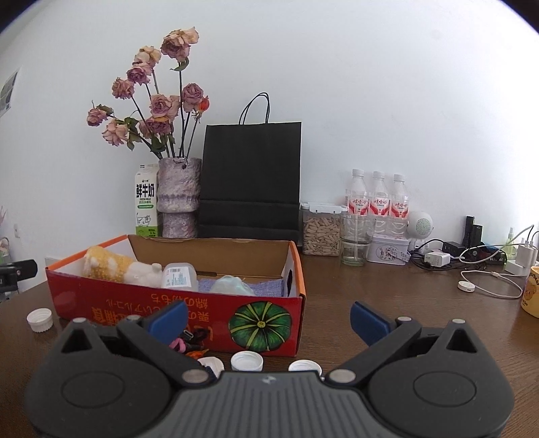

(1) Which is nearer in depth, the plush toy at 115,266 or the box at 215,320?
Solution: The box
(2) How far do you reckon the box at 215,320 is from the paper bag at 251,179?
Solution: 17 inches
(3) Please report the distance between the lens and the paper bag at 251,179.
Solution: 24 inches
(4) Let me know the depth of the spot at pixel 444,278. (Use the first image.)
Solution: 18 inches
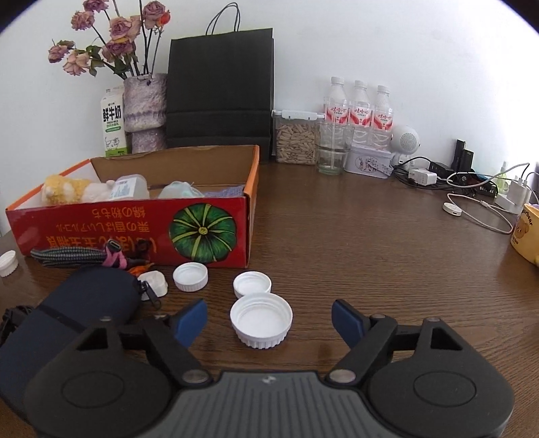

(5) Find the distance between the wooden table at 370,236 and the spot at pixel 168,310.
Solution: 10 inches
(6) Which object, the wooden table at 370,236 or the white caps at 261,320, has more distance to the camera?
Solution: The wooden table
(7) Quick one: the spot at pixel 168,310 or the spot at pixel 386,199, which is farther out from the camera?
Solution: The spot at pixel 386,199
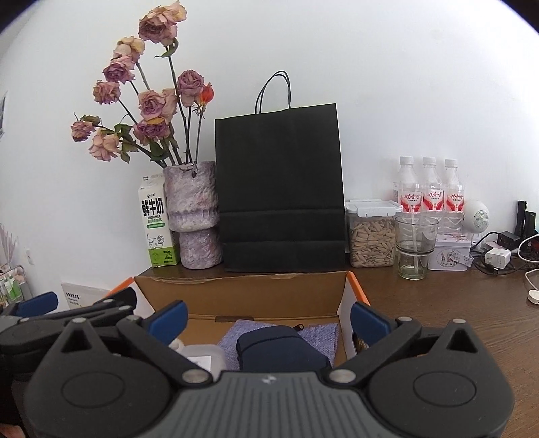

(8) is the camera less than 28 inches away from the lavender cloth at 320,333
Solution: Yes
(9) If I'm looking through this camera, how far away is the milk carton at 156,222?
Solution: 23 inches
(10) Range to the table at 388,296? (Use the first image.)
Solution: 15 inches
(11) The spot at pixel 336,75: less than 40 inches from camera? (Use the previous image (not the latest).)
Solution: Yes
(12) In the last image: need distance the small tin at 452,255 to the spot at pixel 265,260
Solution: 16 inches
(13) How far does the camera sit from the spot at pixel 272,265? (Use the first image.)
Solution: 18 inches
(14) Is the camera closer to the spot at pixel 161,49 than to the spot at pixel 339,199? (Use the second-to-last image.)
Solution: No
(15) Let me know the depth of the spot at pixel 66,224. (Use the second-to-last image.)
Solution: 8 inches
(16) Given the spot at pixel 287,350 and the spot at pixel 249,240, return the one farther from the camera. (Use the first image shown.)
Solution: The spot at pixel 249,240
